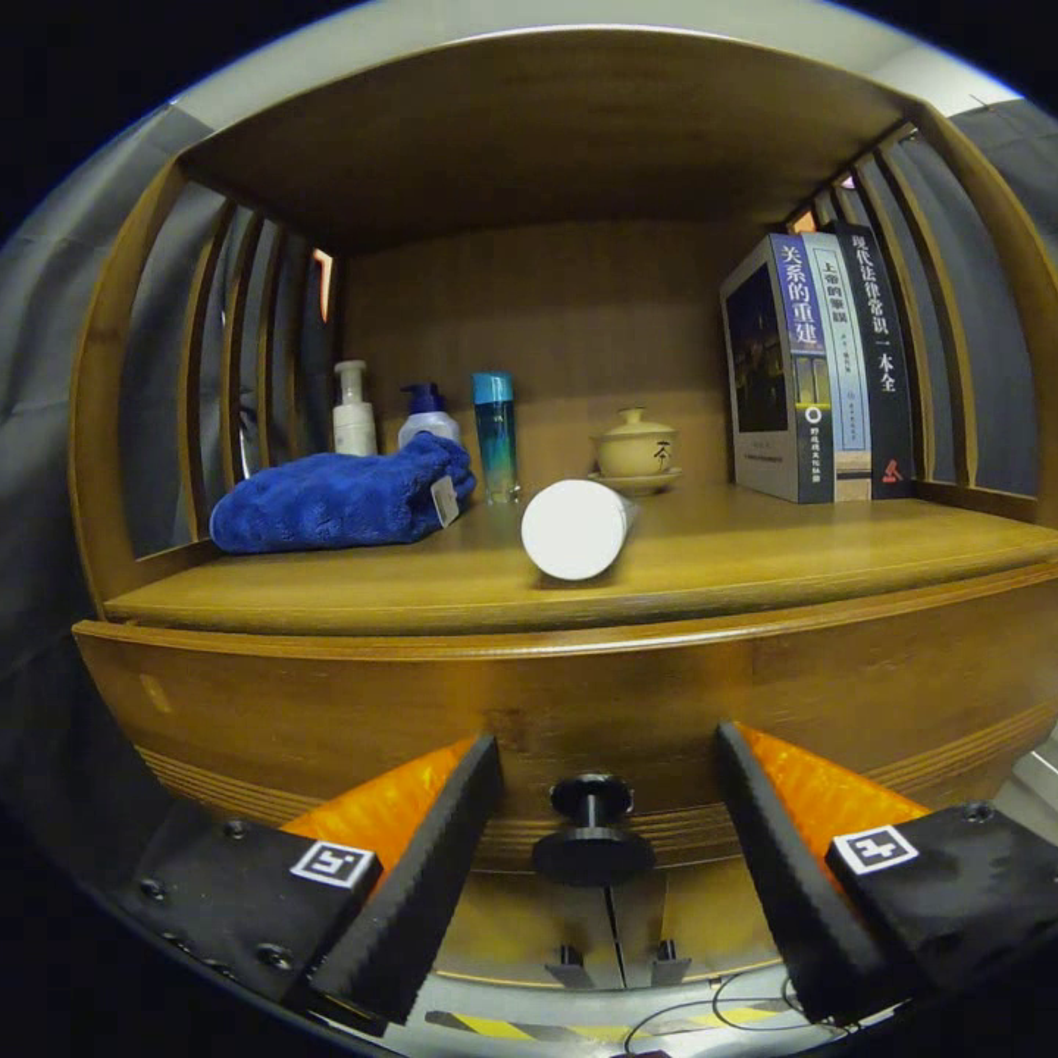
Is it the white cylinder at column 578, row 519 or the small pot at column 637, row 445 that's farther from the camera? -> It would be the small pot.
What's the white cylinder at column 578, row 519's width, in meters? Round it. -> I'd estimate 0.04 meters.
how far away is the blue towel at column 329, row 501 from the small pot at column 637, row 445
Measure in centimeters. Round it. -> Around 26 centimeters.
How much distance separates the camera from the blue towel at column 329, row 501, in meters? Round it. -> Looks like 0.27 meters.
